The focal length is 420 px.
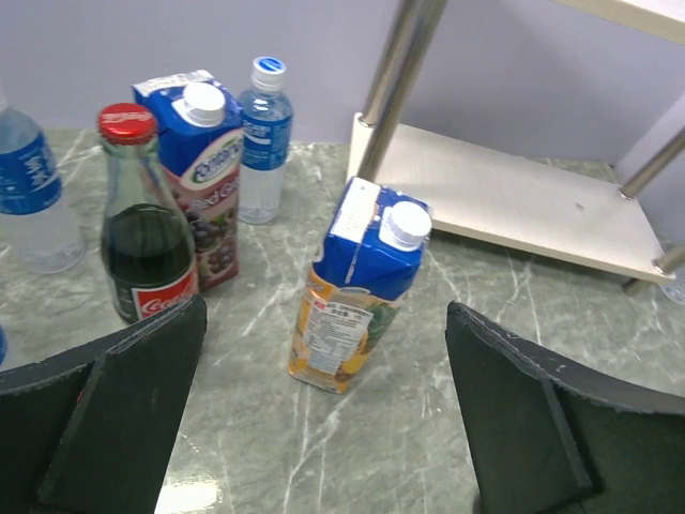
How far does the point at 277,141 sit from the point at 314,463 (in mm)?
331

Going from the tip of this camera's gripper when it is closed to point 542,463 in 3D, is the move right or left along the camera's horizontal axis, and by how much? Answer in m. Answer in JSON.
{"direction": "right", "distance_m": 0.044}

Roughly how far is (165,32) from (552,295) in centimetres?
63.7

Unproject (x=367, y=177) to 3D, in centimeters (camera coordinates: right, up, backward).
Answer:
(3.3, 10.2, -51.7)

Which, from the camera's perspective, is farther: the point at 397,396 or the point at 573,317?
the point at 573,317

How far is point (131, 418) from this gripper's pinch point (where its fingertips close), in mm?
70

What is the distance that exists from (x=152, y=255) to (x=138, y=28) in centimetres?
39.7

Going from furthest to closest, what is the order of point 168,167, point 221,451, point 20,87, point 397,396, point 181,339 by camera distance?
point 20,87, point 397,396, point 221,451, point 168,167, point 181,339

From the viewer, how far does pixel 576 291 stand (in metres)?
0.629

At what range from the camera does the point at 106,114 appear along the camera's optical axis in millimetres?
209

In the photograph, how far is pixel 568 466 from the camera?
2.70 inches

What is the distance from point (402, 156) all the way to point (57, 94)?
18.85 inches

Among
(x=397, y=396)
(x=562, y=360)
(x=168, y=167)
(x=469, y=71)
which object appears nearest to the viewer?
(x=562, y=360)

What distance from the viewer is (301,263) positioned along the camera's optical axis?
1.757 ft

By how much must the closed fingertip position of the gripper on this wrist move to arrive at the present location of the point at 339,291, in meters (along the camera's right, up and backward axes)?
(0.005, -0.006, -0.158)

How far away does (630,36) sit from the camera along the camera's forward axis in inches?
26.14

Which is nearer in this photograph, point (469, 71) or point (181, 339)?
point (181, 339)

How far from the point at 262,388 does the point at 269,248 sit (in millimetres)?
181

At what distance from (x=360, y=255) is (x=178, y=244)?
12.1 cm

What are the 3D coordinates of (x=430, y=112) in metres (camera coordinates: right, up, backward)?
(0.151, 0.247, -0.704)

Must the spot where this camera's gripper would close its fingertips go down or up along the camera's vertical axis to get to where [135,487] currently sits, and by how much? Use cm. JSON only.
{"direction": "down", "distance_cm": 3.8}

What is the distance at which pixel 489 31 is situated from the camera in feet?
1.999

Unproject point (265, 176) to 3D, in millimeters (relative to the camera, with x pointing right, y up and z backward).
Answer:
(-88, 98, -492)

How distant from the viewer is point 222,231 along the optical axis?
0.408 meters

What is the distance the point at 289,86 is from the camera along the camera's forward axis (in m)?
0.610

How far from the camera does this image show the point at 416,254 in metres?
0.284

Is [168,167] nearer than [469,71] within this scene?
Yes
